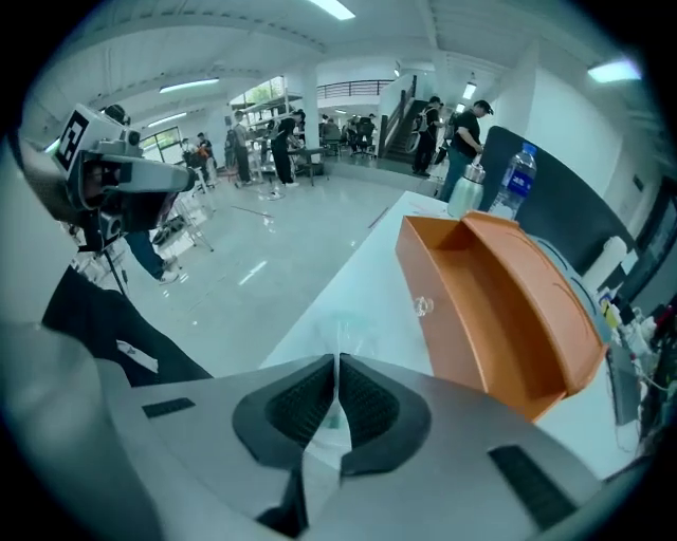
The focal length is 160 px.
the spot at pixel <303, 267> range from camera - 132.1 centimeters
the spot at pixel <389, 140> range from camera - 326.6 centimeters
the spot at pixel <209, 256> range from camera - 140.7 centimeters
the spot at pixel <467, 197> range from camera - 29.6 centimeters
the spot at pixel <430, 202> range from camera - 39.5 centimeters
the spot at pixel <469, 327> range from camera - 14.5 centimeters
